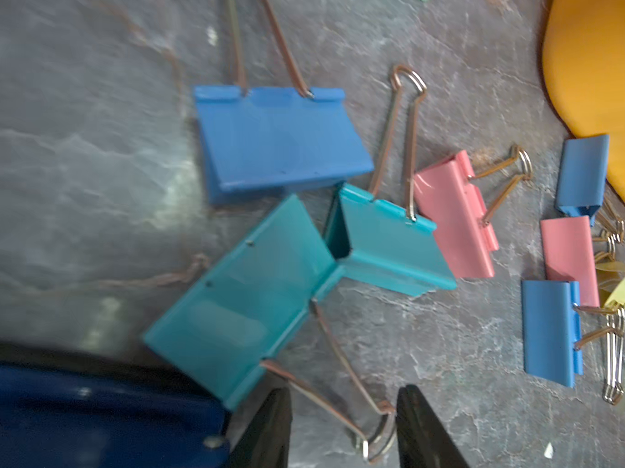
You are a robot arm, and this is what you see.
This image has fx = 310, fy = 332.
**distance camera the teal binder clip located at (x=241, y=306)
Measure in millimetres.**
That's 86 mm.

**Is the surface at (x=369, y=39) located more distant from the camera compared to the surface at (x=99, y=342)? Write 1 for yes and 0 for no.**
1

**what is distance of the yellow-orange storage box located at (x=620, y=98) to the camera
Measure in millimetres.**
That's 163 mm.

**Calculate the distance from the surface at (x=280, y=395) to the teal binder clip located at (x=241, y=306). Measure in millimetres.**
It's about 27 mm.

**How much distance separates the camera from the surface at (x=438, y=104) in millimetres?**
Looks like 152 mm.

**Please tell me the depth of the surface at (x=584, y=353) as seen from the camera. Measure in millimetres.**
That's 198 mm.

